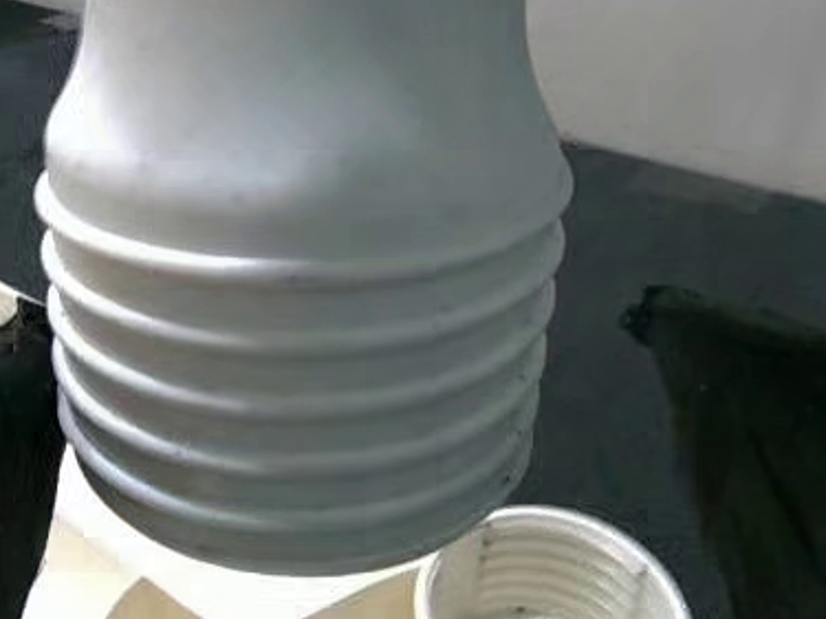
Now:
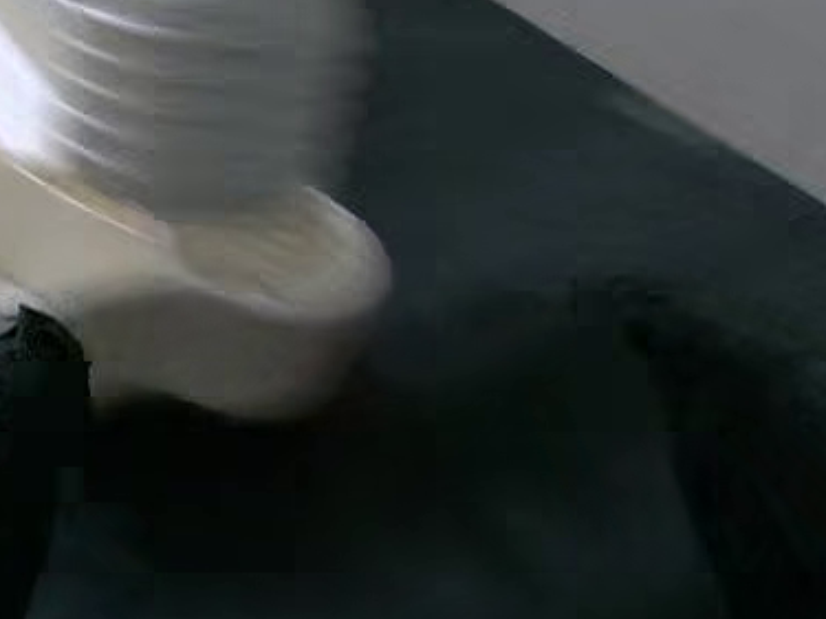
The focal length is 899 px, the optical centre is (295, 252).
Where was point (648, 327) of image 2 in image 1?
on the gripper
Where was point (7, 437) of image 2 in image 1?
on the gripper
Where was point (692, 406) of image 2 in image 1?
on the gripper
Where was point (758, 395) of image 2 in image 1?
on the gripper
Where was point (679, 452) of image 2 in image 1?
on the gripper
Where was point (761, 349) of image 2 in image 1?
on the gripper
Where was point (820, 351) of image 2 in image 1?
on the gripper
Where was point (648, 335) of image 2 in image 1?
on the gripper
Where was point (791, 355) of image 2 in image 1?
on the gripper
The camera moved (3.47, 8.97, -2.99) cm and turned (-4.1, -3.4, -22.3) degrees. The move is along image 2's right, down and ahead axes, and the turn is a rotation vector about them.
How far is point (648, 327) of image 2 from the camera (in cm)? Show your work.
Same point in image 1: it moves with the camera, so can't triangulate
Estimated depth ~ 9.8 cm
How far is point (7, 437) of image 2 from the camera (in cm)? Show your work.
Same point in image 1: it moves with the camera, so can't triangulate
Estimated depth ~ 7.8 cm
